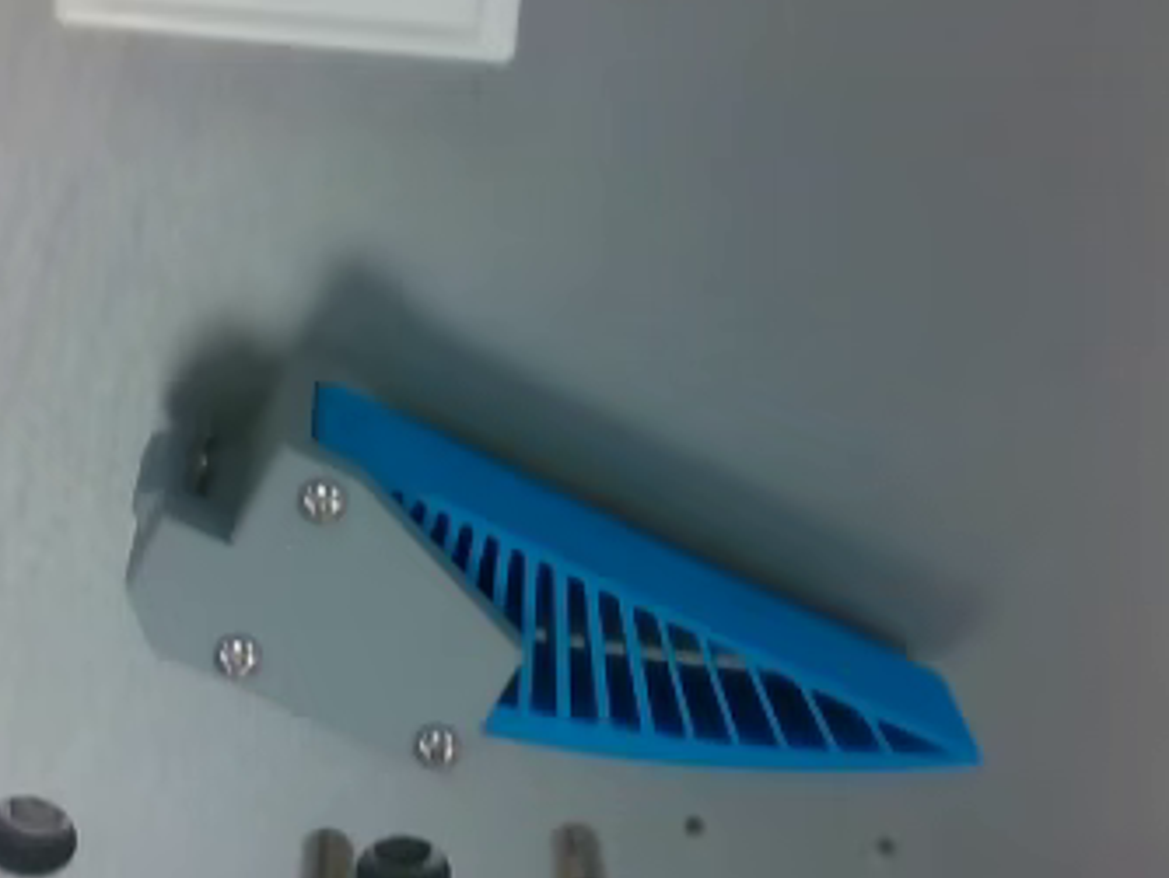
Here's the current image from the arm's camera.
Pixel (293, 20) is 48 millimeters above the tabletop.
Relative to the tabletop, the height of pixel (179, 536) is 40 millimeters.
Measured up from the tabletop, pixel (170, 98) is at 0 millimeters.
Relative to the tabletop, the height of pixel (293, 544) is 40 millimeters.
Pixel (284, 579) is 41 millimeters above the tabletop.
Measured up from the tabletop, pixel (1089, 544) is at 0 millimeters.
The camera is 325 millimeters above the tabletop.
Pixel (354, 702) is 41 millimeters above the tabletop.
